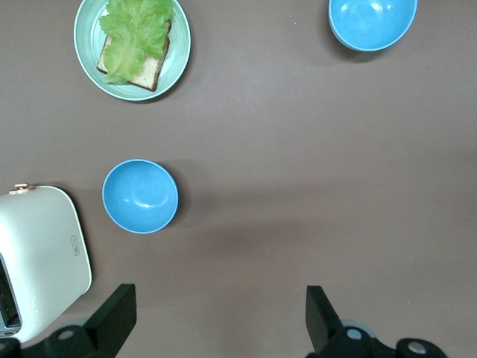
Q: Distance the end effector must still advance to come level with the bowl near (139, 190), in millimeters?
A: 383 mm.
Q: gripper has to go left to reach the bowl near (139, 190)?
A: Yes.
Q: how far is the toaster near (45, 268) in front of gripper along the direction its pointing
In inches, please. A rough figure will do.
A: 11 in in the pointing direction.
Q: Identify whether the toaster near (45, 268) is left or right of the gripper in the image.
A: For the toaster near (45, 268), it's left.
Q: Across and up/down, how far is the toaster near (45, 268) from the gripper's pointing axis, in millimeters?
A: The gripper should go 304 mm to the left and 103 mm down.
